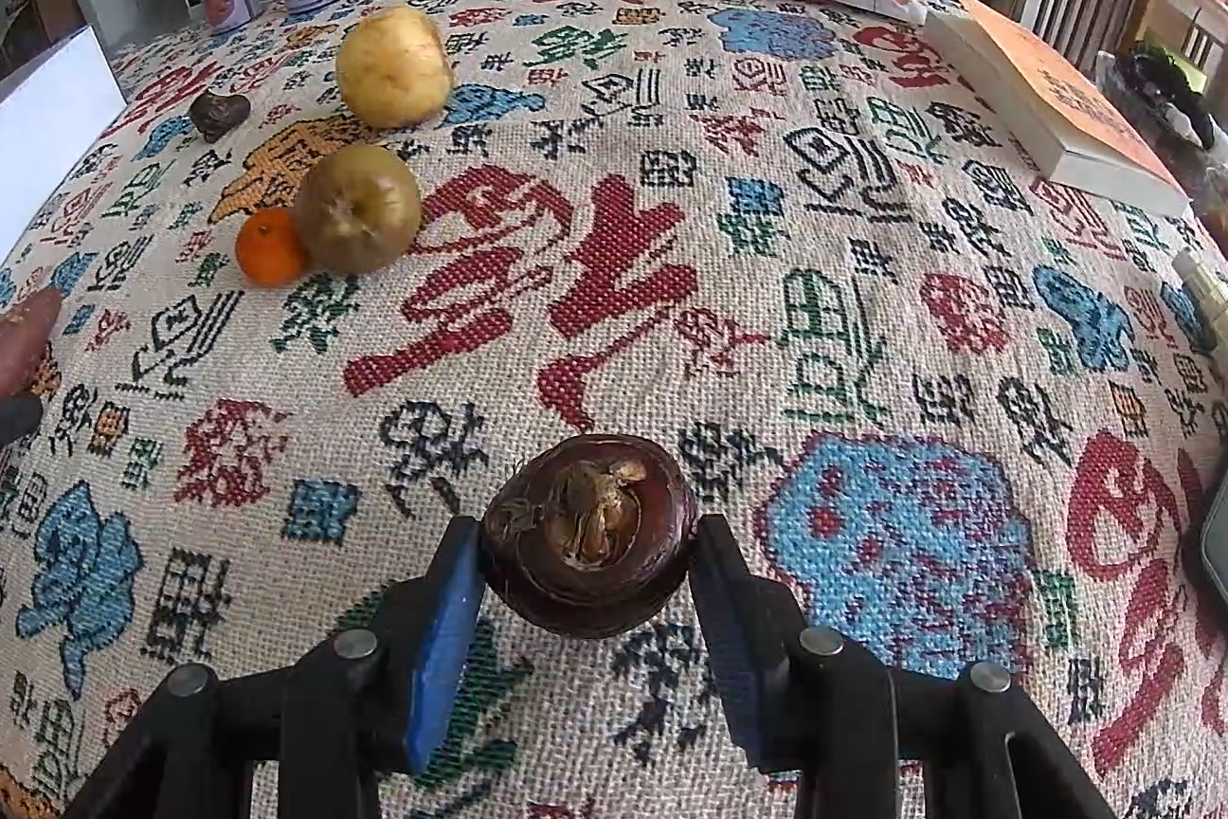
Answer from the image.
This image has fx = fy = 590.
**Question:** If this photo were mirrored top-to-bottom, would the small orange at pixel (x=272, y=258) appear on the right or left of the dark wrinkled fruit at pixel (x=587, y=532)? Return JSON.
**Answer:** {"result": "left"}

**Question:** If the arm swaps the places of the dark wrinkled fruit at pixel (x=587, y=532) and the small orange at pixel (x=272, y=258), which way does the small orange at pixel (x=272, y=258) travel in the image, left or right? Return JSON.
**Answer:** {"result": "right"}

**Question:** If two balls were rolled at equal speed straight from the camera, one to the yellow fruit at pixel (x=393, y=69) and one to the dark wrinkled fruit at pixel (x=587, y=532), which object would be hit later, the dark wrinkled fruit at pixel (x=587, y=532) or the yellow fruit at pixel (x=393, y=69)? Return JSON.
**Answer:** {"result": "the yellow fruit"}

**Question:** If I pad the canvas so the yellow fruit at pixel (x=393, y=69) ends up centred, which side needs no padding, left or right? Return JSON.
**Answer:** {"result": "right"}

